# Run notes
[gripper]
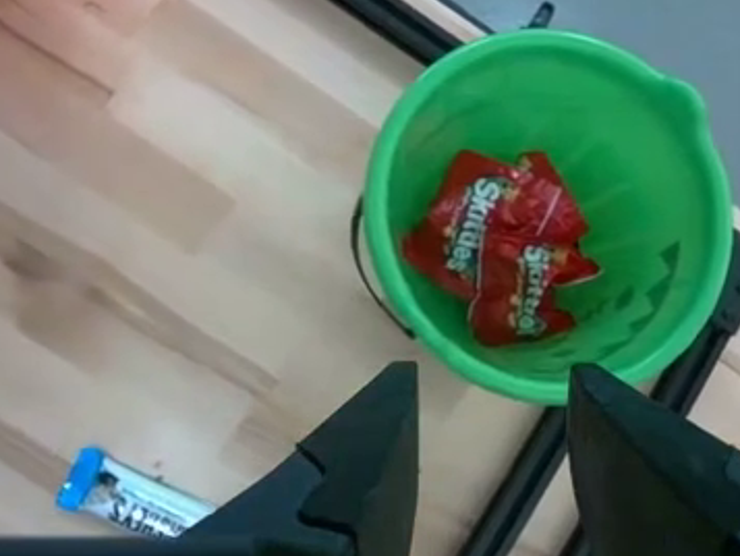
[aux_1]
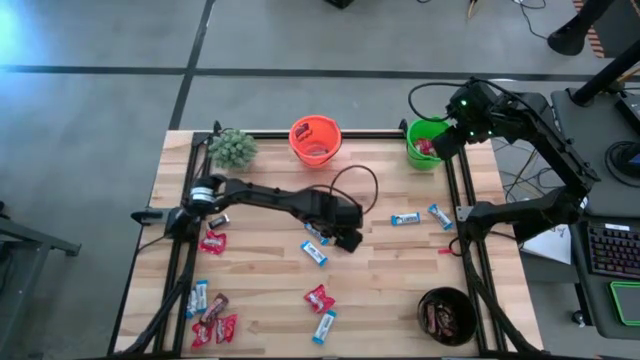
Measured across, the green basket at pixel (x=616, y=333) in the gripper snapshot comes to one hundred sixty-six millimetres.
